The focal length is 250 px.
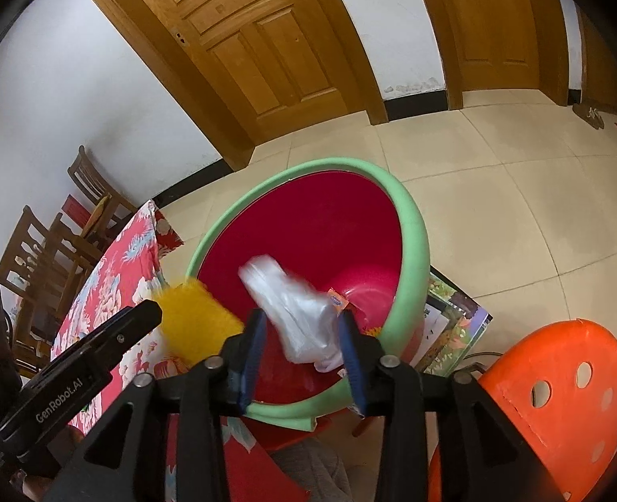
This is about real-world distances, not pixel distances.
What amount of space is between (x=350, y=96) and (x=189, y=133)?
3.177ft

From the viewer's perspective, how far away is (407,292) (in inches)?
5.00

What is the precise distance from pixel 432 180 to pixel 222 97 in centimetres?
125.6

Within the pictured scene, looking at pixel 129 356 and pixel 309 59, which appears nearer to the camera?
pixel 129 356

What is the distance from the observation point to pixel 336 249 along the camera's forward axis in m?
0.355

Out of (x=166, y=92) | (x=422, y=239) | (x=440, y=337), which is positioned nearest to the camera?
(x=422, y=239)

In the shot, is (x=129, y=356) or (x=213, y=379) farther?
(x=129, y=356)

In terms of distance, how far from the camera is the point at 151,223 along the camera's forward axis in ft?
1.132

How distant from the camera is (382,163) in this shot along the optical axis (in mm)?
974

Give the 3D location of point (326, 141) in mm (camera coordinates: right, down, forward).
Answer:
(97, -586, 1228)

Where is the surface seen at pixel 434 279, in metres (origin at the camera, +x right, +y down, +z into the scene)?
(0.210, 0.047, 0.371)

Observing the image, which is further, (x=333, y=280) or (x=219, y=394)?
(x=333, y=280)

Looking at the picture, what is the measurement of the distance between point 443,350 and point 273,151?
1.382 metres

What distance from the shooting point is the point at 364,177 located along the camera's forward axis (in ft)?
0.672

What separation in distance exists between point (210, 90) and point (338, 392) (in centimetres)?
157.4

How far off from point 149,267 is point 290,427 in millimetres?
248

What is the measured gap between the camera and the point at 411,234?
13.9 cm

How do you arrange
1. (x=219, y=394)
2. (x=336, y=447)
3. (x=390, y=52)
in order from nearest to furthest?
(x=219, y=394), (x=336, y=447), (x=390, y=52)

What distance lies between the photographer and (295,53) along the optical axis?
996 mm

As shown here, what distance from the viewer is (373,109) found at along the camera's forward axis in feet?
3.519

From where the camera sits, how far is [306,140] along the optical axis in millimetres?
1313

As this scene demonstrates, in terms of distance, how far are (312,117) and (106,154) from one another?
1.527 metres

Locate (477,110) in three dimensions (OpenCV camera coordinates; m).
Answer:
(0.895, -0.738, 0.906)
